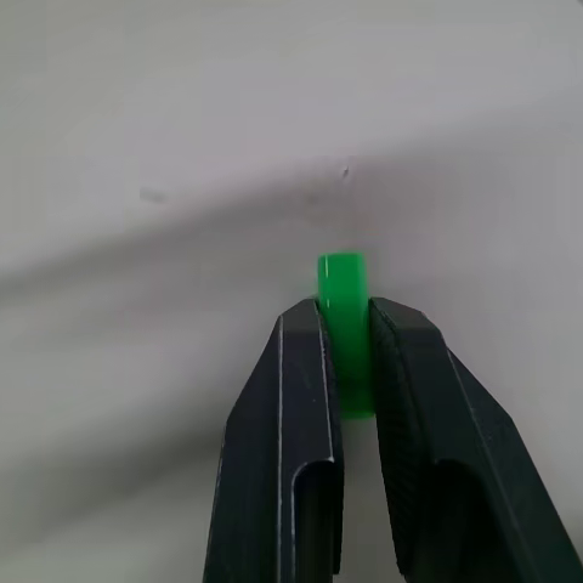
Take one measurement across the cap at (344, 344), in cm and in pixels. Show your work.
Physical span ~ 3.2 cm
Opposite edges: (341, 253), (348, 418)
Apparent span = sqrt((348 - 341)**2 + (418 - 253)**2) = 165 px
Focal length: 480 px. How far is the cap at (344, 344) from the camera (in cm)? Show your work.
Depth = focal length * physical span / apparent span = 480 * 3.2 / 165 = 9.3 cm
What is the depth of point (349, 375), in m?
0.088
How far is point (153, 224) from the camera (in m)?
0.115
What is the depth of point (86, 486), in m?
0.091
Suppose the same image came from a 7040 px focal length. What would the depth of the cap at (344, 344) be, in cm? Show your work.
Depth = focal length * physical span / apparent span = 7040 * 3.2 / 165 = 136.5 cm
